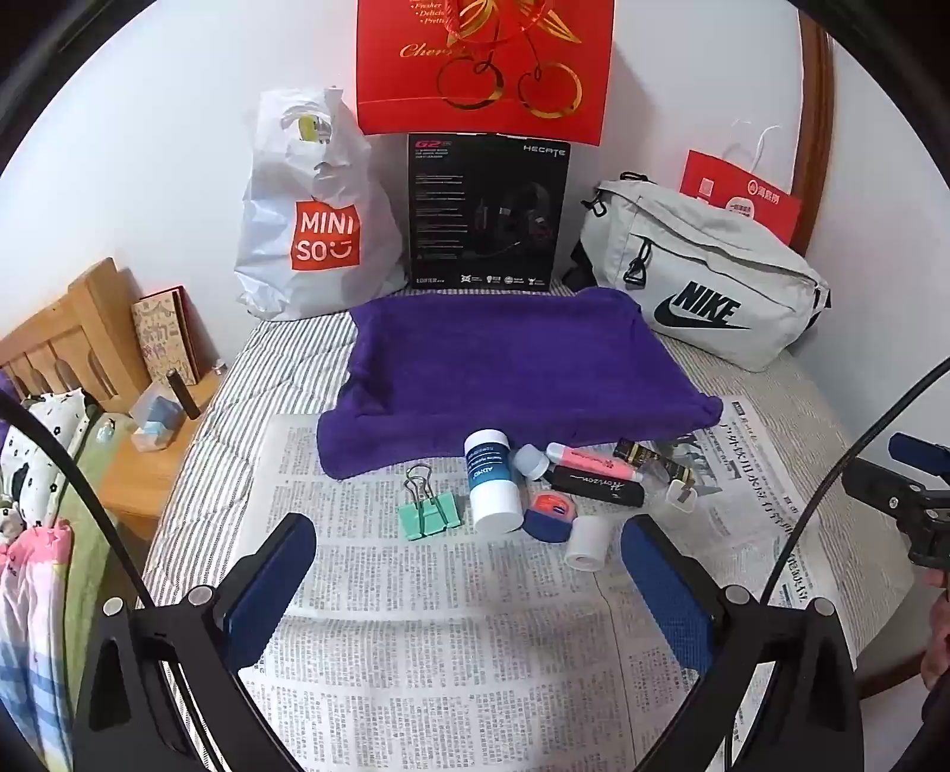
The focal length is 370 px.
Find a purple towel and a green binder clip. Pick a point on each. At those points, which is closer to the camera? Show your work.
Purple towel: at (575, 371), depth ≈ 39.0 cm
Green binder clip: at (430, 513), depth ≈ 25.7 cm
Depths: 25.7 < 39.0
Answer: green binder clip
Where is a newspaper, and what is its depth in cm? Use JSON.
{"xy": [453, 649], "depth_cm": 19.4}
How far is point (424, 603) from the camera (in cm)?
21.7
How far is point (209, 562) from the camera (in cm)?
22.1
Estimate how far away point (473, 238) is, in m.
0.465
